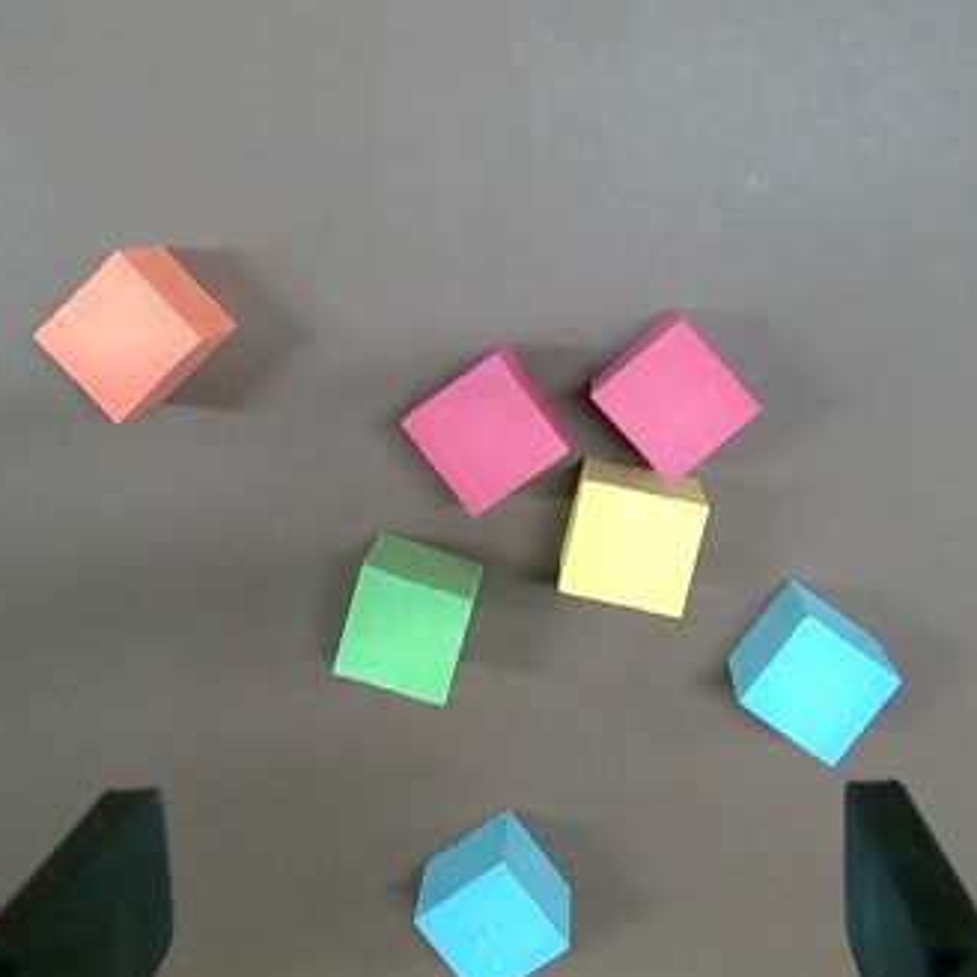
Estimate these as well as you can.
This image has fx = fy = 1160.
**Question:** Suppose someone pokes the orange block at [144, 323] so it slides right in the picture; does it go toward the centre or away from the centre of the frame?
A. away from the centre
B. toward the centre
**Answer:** B.

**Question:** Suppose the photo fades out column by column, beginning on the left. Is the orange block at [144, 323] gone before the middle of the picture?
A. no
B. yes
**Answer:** B.

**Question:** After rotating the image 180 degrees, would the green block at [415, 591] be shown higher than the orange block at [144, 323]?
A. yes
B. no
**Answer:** A.

